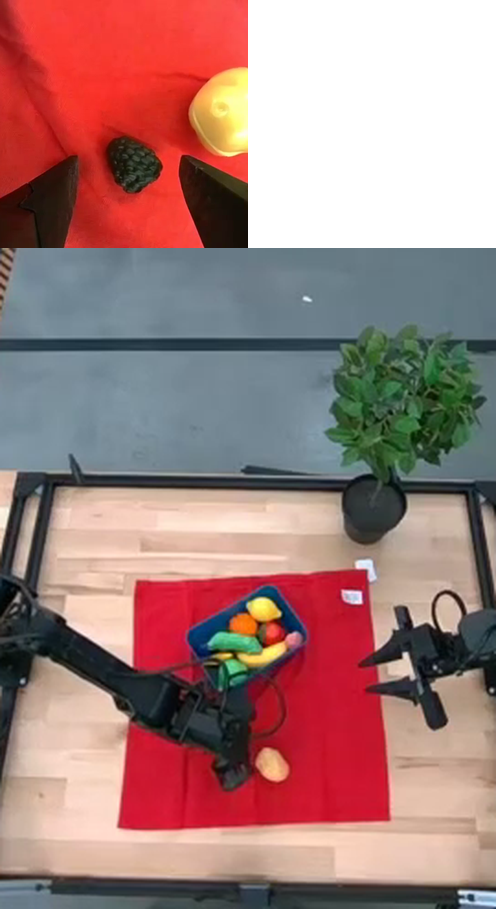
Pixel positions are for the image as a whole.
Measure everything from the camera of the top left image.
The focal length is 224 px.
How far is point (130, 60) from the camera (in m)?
0.125
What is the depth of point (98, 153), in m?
0.117
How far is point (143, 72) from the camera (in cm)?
12.7
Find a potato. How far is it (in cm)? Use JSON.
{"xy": [244, 111], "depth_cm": 10.3}
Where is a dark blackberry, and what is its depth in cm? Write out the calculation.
Location: (134, 163)
Edge pixels: (114, 138), (148, 185)
Apparent span = sqrt((148 - 114)^2 + (185 - 138)^2) = 58 px
Physical span: about 2.9 cm
Distance = focal length * physical span / apparent span = 224 * 2.9 / 58 = 11.2 cm
